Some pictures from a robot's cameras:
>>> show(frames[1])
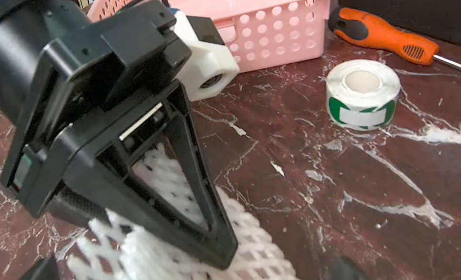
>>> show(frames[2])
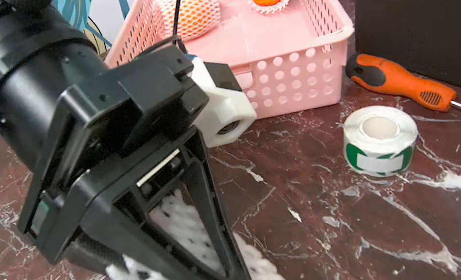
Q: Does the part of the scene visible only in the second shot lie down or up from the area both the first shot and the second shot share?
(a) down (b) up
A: b
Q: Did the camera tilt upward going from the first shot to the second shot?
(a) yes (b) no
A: a
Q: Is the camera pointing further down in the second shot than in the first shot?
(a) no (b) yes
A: a
